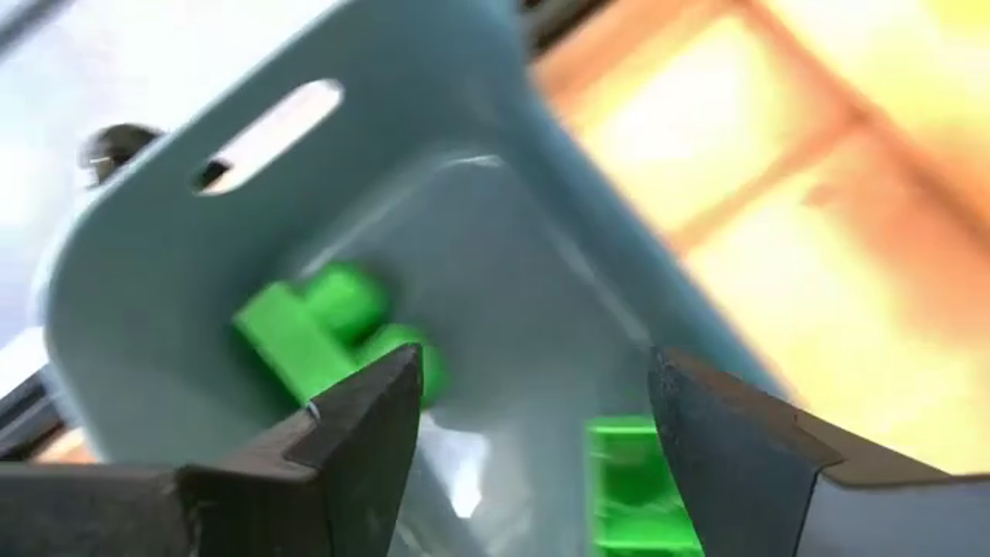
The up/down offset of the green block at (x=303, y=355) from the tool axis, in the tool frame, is 2.3 cm down.
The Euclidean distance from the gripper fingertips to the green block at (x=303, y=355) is 9.3 cm.
